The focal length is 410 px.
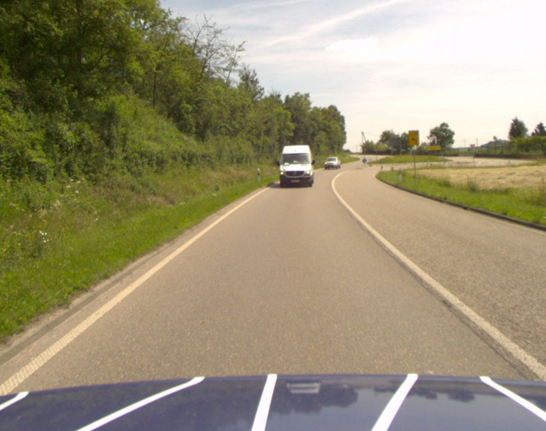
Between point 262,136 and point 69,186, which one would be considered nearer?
point 69,186

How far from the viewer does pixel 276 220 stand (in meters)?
12.1

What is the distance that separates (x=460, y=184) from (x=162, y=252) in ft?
57.2

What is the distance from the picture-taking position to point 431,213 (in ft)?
43.7

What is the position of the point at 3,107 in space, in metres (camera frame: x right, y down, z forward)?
(-6.61, -2.65, 9.90)

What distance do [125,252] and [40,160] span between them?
16.6 ft

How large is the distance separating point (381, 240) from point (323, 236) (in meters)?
1.29

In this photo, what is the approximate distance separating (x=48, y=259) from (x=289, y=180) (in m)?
18.9

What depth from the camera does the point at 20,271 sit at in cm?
704

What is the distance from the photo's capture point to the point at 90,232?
376 inches

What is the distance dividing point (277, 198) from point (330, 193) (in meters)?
3.27

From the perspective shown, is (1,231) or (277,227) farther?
(277,227)

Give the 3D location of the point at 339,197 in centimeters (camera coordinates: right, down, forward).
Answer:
(302, -87, 1893)

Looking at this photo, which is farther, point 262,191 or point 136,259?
point 262,191

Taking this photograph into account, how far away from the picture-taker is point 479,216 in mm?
12159

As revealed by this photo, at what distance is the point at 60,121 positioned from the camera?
11.6 m

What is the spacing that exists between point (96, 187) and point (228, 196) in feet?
19.5

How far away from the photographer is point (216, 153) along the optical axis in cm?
2858

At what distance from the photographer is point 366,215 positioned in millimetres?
12764

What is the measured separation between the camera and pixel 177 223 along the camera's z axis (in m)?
10.1

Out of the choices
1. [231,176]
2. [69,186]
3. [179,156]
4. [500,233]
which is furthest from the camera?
[231,176]

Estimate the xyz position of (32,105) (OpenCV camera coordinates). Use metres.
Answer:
(-6.92, -3.14, 11.58)

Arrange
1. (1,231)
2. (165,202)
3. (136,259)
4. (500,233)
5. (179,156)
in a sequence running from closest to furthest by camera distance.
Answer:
(136,259) → (1,231) → (500,233) → (165,202) → (179,156)
